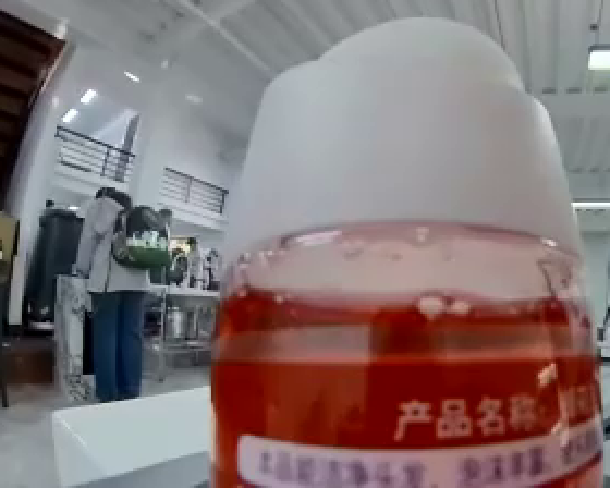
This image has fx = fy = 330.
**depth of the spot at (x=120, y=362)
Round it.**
207 centimetres

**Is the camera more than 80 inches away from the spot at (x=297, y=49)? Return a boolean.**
true

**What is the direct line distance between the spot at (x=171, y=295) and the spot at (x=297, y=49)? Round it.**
251 centimetres

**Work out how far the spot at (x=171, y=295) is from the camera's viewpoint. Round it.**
316 centimetres

